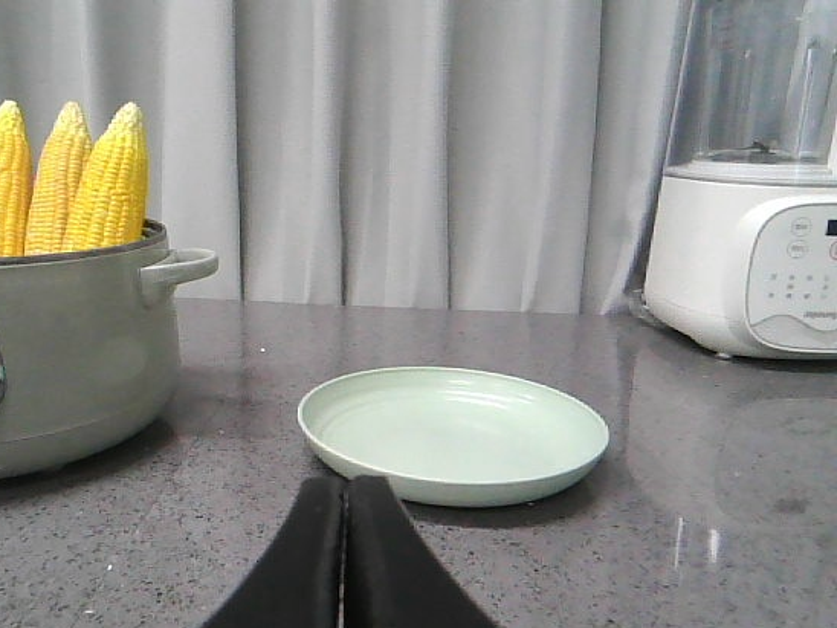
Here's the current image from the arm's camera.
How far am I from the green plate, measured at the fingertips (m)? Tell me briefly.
The green plate lies roughly 0.407 meters from the fingertips.
